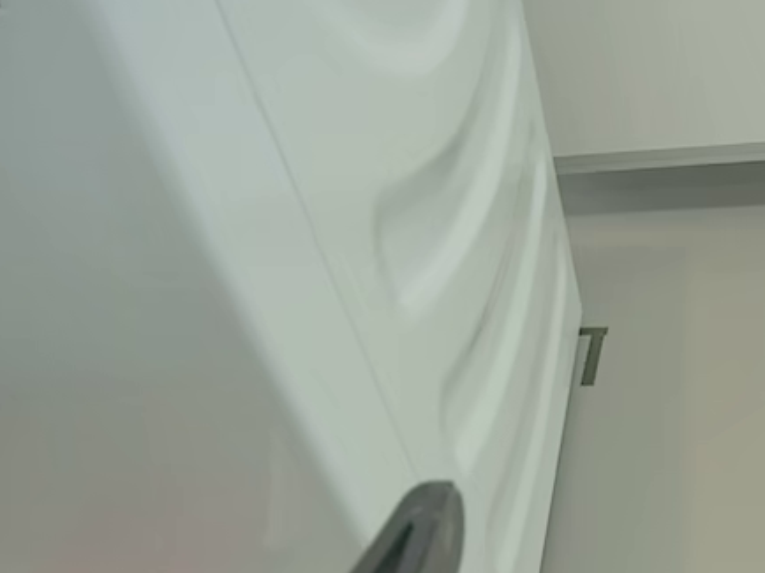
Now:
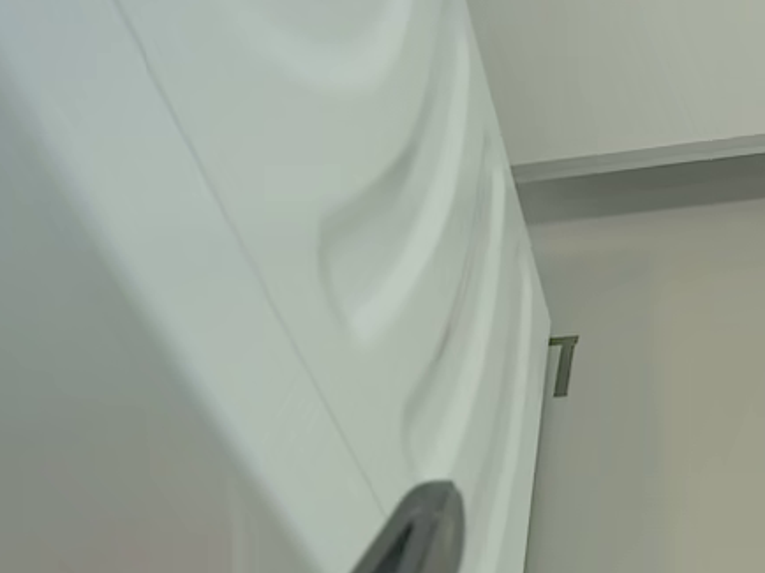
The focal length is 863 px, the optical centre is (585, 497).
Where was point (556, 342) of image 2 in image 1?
[585, 332]
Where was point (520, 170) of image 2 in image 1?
[562, 161]
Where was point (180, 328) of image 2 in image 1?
[249, 291]
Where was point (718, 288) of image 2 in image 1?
[748, 289]
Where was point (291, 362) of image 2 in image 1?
[344, 330]
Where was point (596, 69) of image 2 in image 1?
[642, 66]
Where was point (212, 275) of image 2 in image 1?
[279, 243]
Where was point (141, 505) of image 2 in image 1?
[197, 456]
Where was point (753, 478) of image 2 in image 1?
out of view
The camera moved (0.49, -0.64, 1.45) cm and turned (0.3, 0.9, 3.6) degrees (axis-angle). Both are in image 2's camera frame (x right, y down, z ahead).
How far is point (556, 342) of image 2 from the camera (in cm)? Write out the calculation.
In image 1: (585, 332)
Lens distortion: small
Without the rotation = (585, 332) rotated by (-0.3, -0.9, -3.6) degrees = (561, 337)
Parallax in x = 561 − 556 = 5 px, too small to triangulate
Depth ≈ 80.9 cm
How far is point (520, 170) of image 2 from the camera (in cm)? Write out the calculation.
In image 1: (562, 161)
Lens distortion: small
Without the rotation = (562, 161) rotated by (-0.3, -0.9, -3.6) degrees = (528, 168)
Parallax in x = 528 − 520 = 8 px, too small to triangulate
Depth ≈ 89.3 cm
